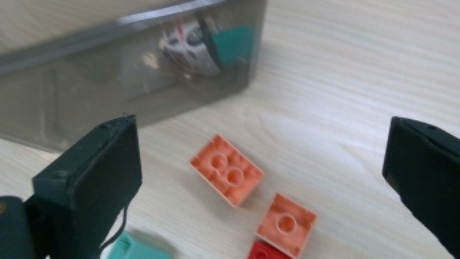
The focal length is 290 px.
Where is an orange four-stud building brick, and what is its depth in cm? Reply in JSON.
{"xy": [227, 170], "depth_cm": 21.2}
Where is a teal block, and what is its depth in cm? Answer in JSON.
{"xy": [234, 43], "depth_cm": 18.9}
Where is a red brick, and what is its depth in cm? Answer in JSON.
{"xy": [268, 256], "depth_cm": 18.3}
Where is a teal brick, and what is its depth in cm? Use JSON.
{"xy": [139, 255], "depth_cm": 18.3}
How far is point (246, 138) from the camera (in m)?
0.24
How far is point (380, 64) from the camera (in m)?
0.26
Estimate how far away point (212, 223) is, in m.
0.21
